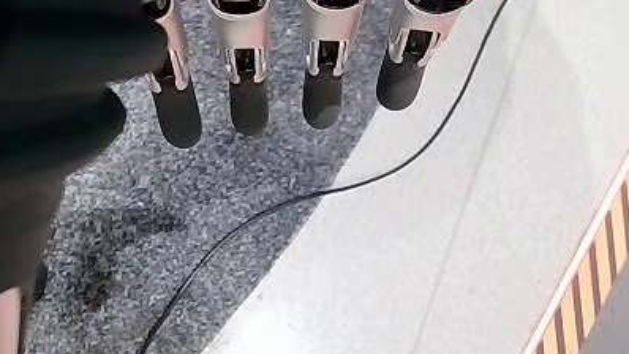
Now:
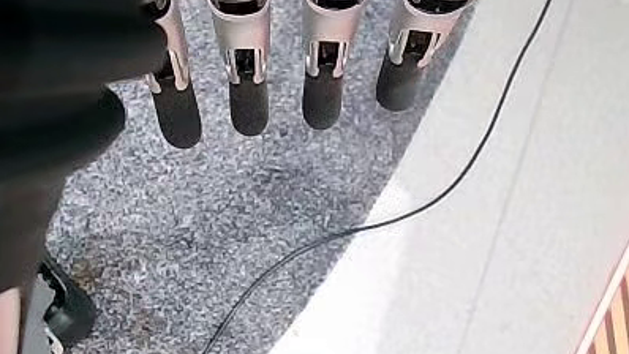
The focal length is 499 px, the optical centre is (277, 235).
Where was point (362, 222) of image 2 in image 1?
[329, 184]
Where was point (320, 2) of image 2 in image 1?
on the gripper
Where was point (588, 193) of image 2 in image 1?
[560, 157]
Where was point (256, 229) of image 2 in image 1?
[218, 191]
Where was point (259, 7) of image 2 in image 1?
on the gripper
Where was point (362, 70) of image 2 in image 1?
hidden
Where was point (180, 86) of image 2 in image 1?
on the gripper
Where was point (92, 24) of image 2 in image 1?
on the gripper
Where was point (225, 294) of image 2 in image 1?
[185, 257]
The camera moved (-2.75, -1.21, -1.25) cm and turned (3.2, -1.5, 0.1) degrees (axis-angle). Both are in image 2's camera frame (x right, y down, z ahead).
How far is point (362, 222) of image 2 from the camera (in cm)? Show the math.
Same point in image 1: (329, 184)
Lens distortion: small
With the camera's turn undone = (329, 184) rotated by (-3.2, 1.5, -0.1) degrees = (342, 212)
Parallax in x = 342 - 362 = -20 px
Pixels from centre = 342 - 277 = 65 px
Depth = (focal length × move right - pixels from centre × move ahead) / parallax = (499 × (-2.75) - 65 × (-1.25)) / (-20) = (-1372.25 - (-81.25)) / (-20) = -1291 / (-20) = 64.5 cm
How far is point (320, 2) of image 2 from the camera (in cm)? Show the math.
Same point in image 1: it moves with the camera, so can't triangulate
Depth by eye ≈ 12.7 cm
